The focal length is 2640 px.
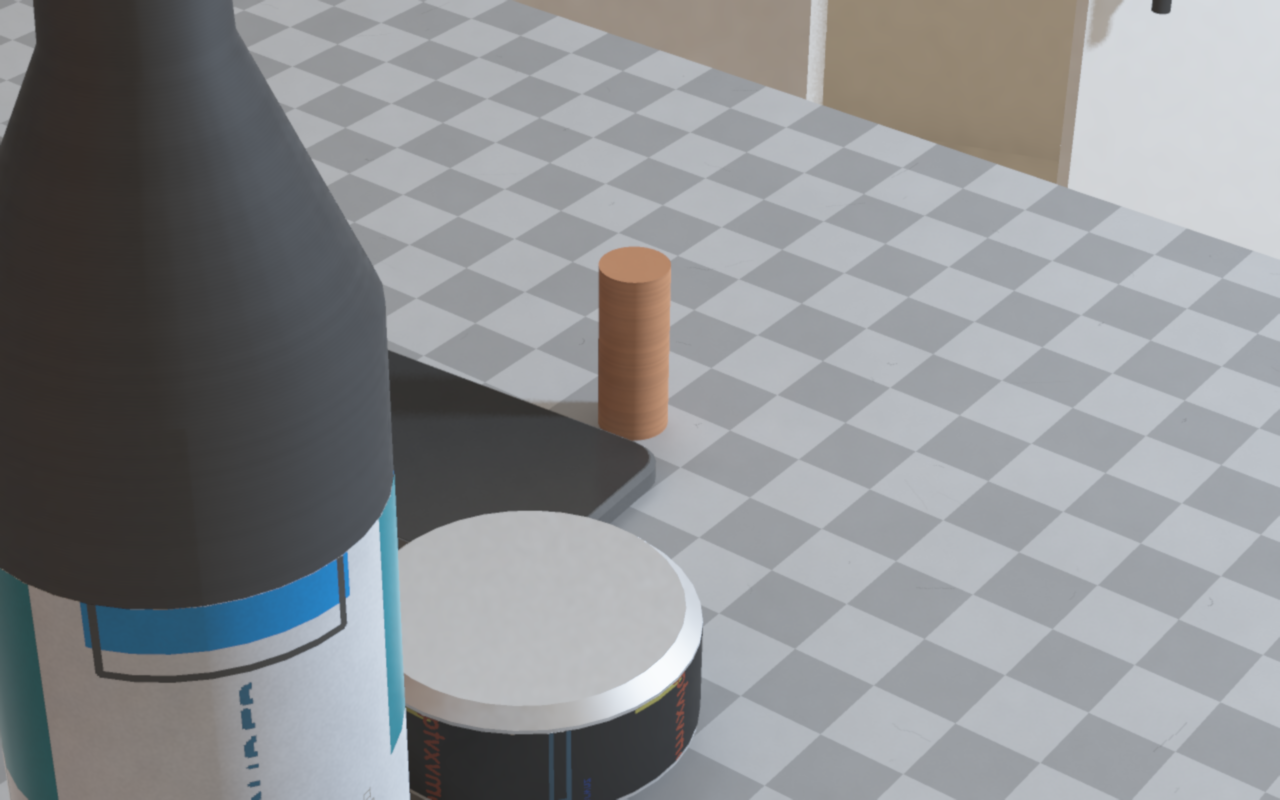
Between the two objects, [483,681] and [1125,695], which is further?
[1125,695]

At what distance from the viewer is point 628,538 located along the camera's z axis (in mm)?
656

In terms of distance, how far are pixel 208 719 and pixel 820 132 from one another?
19.92 inches

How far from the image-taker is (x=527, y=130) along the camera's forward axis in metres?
0.918

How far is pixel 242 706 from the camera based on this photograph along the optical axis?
1.498 feet

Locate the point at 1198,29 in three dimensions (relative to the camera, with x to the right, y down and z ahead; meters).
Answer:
(0.323, -0.214, 1.523)

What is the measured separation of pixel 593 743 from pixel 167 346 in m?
0.215

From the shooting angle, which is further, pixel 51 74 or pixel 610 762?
pixel 610 762

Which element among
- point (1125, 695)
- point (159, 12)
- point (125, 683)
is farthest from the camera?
point (1125, 695)

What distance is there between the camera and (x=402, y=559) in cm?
64.8

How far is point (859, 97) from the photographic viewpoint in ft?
7.347

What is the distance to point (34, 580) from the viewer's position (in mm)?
446

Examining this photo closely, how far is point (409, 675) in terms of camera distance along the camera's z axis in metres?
0.610

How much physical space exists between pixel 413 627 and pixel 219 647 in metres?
0.178

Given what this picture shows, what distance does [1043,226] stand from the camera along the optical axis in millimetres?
865

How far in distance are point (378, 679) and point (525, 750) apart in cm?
12.8

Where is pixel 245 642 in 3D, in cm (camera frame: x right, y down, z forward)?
(-6.7, 4.1, 45.0)

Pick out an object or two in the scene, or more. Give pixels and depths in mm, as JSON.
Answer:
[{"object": "cylinder", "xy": [633, 342], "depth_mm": 738}]
